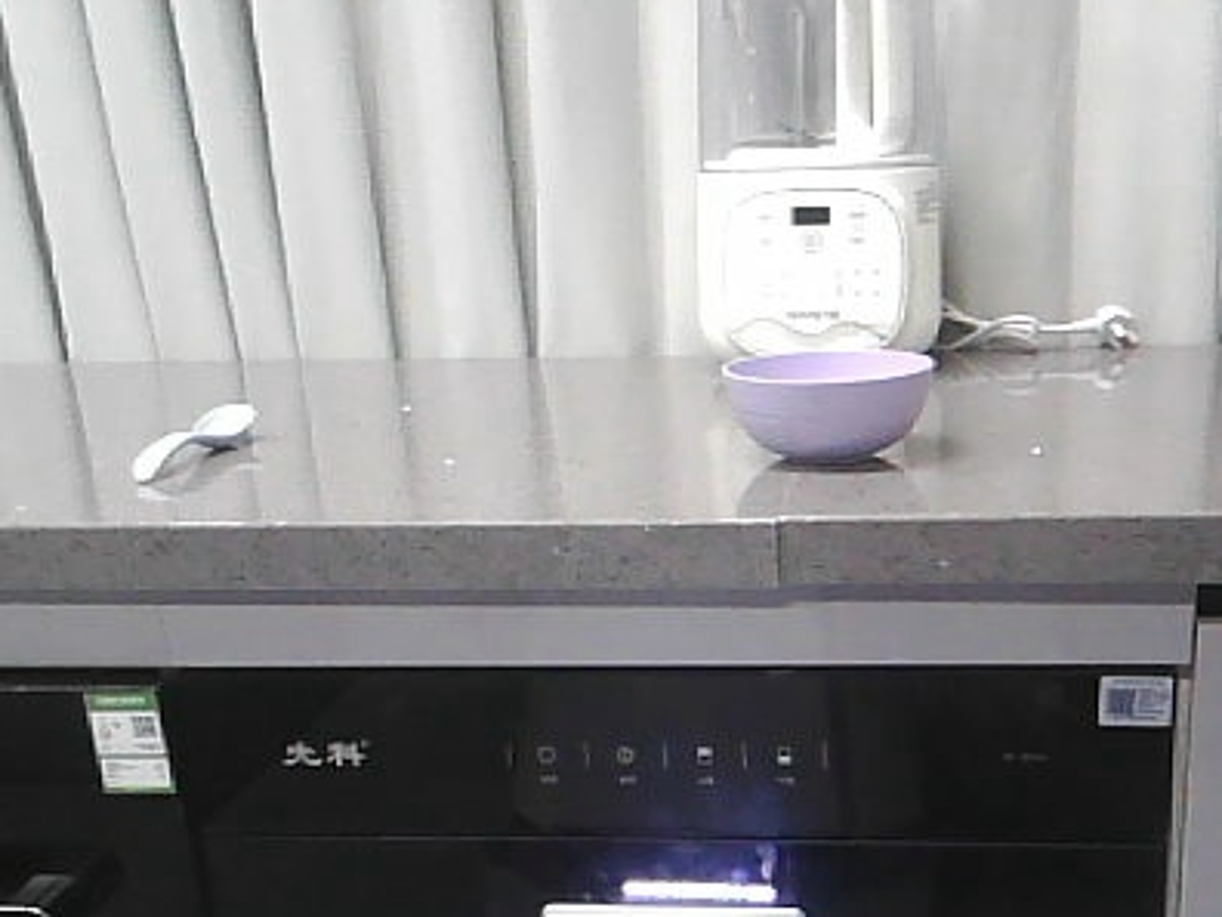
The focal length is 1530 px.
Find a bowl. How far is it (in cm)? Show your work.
Pixel: (834, 406)
Endpoints: (732, 407), (924, 407)
Span in the image = 924 − 732 = 192 px
True span ≈ 11.8 cm
Depth = focal length × true span ÷ span in the image = 1530 × 11.8 ÷ 192 = 94.0 cm
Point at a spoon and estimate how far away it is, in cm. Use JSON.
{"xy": [226, 424], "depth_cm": 108.0}
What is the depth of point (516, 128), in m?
1.428
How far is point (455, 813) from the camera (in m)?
0.934
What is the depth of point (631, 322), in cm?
146.4
